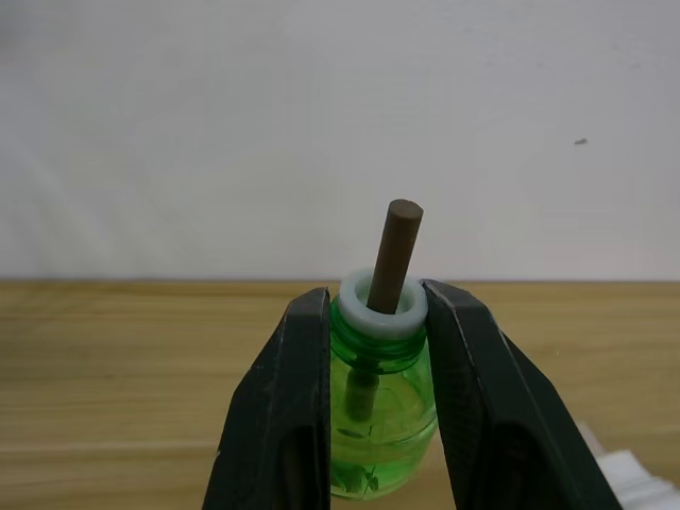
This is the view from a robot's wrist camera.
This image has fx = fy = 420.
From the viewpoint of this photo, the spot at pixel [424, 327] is 90 millimeters away.
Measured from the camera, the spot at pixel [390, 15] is 223 millimeters away.
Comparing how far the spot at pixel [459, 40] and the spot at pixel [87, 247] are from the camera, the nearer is the spot at pixel [459, 40].
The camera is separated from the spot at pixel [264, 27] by 217 millimeters.
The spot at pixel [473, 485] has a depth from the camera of 66 millimeters.
